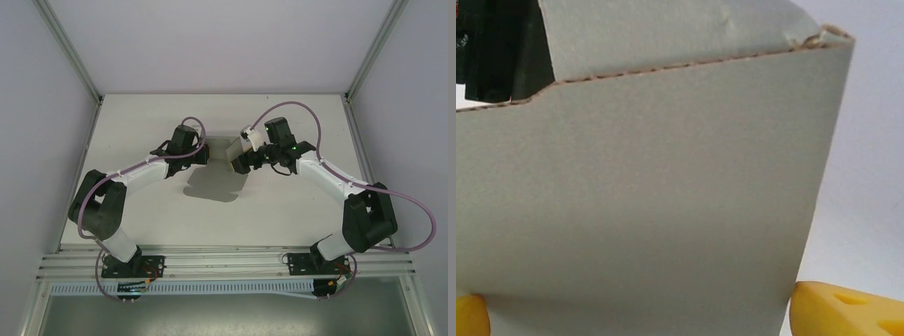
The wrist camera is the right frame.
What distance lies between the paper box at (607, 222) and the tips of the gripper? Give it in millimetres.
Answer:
30mm
